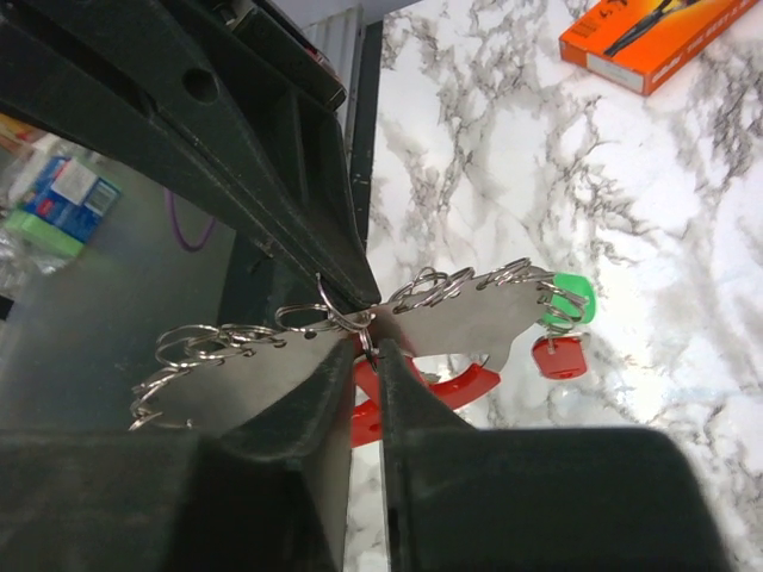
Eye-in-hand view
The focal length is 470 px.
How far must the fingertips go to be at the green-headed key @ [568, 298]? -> roughly 77 mm
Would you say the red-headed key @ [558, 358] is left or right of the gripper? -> right
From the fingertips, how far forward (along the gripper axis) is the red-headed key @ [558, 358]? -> roughly 20 mm
